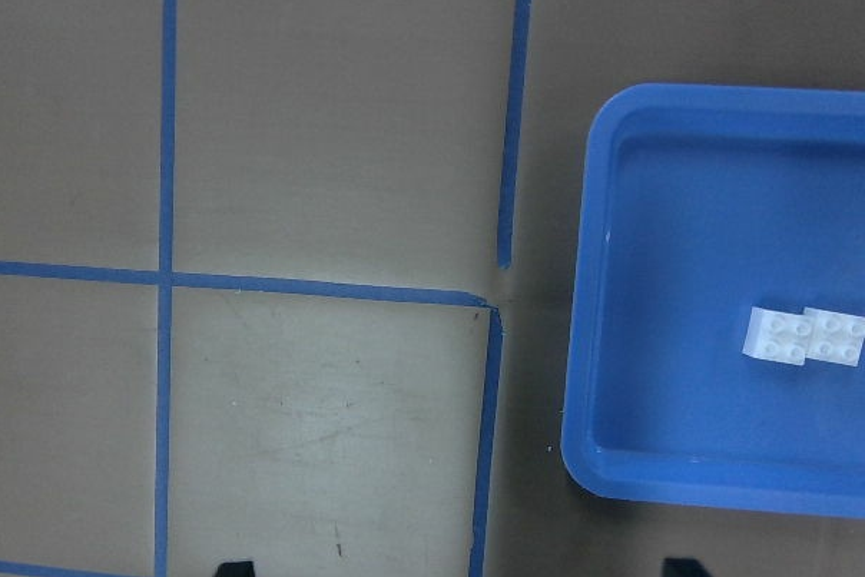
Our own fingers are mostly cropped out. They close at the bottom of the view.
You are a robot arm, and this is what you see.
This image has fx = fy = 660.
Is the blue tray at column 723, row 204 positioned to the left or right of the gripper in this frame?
right

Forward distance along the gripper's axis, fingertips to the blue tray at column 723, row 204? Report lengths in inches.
11.6 inches

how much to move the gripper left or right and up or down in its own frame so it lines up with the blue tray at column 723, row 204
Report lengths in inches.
7.6 inches to the right / 4.2 inches up

